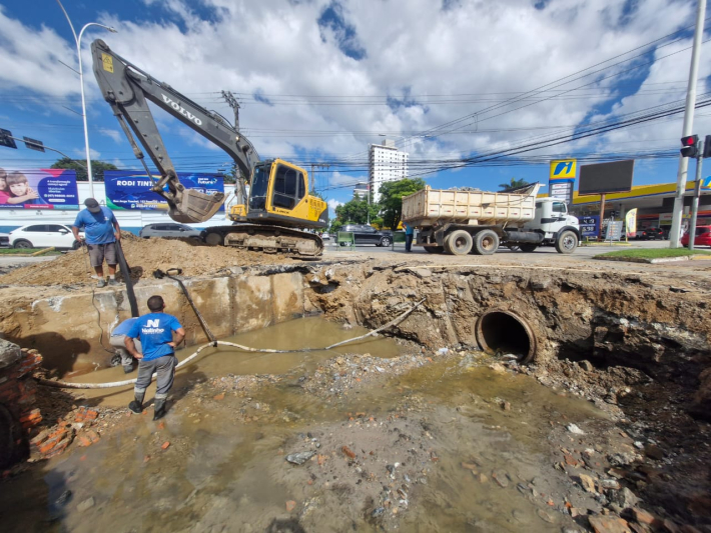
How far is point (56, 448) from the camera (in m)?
2.801
